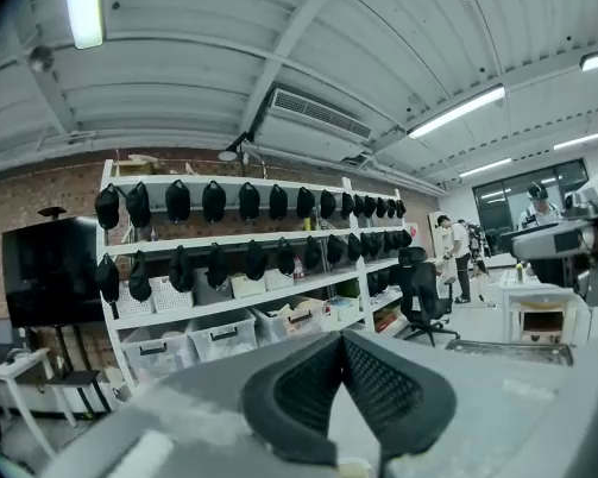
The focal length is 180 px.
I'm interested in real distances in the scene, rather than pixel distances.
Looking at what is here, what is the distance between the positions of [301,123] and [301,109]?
19.1cm

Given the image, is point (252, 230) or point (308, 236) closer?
point (308, 236)

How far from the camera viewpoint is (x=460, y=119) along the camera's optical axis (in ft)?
5.409

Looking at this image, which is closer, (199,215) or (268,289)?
(268,289)

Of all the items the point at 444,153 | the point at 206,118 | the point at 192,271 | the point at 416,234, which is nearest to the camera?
the point at 192,271

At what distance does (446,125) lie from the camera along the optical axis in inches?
72.12

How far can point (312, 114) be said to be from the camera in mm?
1555

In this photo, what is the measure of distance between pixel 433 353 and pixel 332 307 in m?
1.617

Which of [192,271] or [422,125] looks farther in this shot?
[422,125]

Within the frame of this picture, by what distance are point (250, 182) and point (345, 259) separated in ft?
5.100

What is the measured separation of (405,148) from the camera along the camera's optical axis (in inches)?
99.91

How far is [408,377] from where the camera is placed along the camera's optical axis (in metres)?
0.049

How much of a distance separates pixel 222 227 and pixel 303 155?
1325mm

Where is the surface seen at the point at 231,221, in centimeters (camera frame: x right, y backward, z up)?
(-68.2, -180.1, 17.1)

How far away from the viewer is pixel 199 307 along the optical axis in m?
1.031

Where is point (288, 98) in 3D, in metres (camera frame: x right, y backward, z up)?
(-0.142, -1.381, 1.243)

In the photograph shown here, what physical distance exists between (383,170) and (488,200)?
12.517ft

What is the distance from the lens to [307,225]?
1743 mm

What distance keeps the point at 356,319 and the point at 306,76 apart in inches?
92.38

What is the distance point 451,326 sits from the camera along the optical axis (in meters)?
1.639

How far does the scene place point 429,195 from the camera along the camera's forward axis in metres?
4.215

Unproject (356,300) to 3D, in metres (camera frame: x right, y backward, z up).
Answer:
(0.526, -1.584, -0.586)

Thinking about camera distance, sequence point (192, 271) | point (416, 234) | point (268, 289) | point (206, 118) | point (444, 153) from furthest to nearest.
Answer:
point (444, 153)
point (416, 234)
point (206, 118)
point (268, 289)
point (192, 271)
